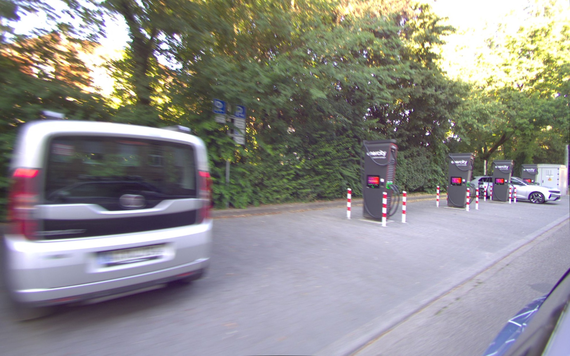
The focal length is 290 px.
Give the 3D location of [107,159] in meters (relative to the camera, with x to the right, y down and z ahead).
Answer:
(-1.60, -0.14, 2.72)

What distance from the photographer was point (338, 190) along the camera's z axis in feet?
42.7

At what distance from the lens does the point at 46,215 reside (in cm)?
241

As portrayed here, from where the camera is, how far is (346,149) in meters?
13.4

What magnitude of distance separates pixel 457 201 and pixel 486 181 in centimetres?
795

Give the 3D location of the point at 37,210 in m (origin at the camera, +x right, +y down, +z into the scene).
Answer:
(-1.99, 0.28, 2.40)

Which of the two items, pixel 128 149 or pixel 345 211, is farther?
pixel 345 211

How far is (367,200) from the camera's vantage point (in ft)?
29.5

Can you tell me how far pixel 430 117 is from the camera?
16997 mm

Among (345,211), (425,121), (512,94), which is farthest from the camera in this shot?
(512,94)

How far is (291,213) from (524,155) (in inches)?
1481

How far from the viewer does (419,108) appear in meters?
15.6

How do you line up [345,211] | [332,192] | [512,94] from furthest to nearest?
[512,94]
[332,192]
[345,211]

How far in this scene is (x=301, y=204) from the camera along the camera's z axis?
10497 millimetres

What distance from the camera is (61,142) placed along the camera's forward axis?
249cm

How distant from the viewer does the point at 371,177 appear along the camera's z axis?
8.88 meters

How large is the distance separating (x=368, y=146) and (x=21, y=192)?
811cm

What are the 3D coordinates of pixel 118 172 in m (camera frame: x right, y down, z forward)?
(-1.76, -0.02, 3.17)

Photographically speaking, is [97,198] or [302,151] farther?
[302,151]

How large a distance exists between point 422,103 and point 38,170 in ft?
56.3

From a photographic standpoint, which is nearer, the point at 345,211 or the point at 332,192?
the point at 345,211

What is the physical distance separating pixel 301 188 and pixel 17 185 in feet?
31.8

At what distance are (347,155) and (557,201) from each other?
542 inches
